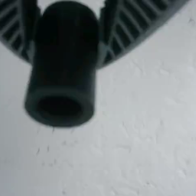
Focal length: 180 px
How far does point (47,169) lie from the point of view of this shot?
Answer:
About 24.9 centimeters.
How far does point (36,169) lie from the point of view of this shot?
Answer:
About 24.9 centimeters.
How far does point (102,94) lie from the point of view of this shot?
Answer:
About 25.4 centimeters.
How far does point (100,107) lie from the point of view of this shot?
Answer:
About 25.4 centimeters.
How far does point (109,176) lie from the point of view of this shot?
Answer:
About 23.8 centimeters.
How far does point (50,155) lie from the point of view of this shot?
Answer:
About 25.1 centimeters.
